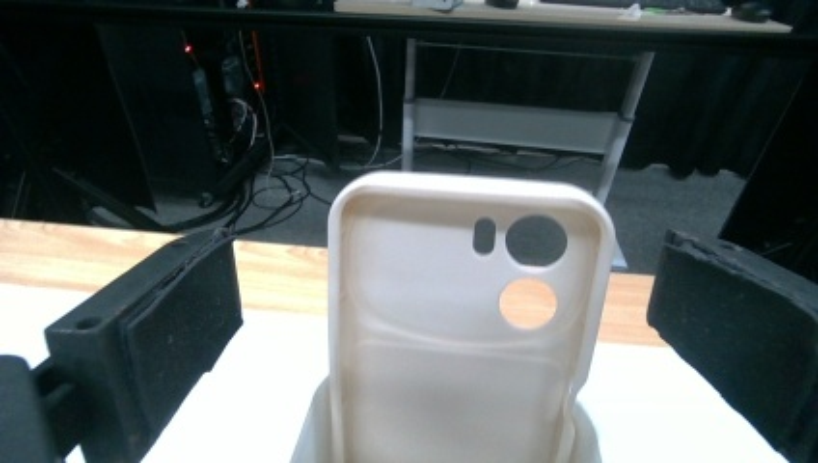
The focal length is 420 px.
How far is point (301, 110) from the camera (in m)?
1.72
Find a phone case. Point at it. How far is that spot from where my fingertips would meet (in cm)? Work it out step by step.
Where the fingertips would meet: at (441, 255), depth: about 11.2 cm
Phone case: at (469, 328), depth: about 13.9 cm
Forward = object depth - fingertip depth = 13.9 - 11.2 = 2.7 cm
Right of the fingertips: about 1.2 cm
Down from the fingertips: about 2.6 cm
Straight-line distance = sqrt(forward^2 + right^2 + down^2) = sqrt(2.7^2 + 1.2^2 + 2.6^2) = 3.9 cm
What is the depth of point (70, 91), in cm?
114.4
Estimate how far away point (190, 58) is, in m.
1.40
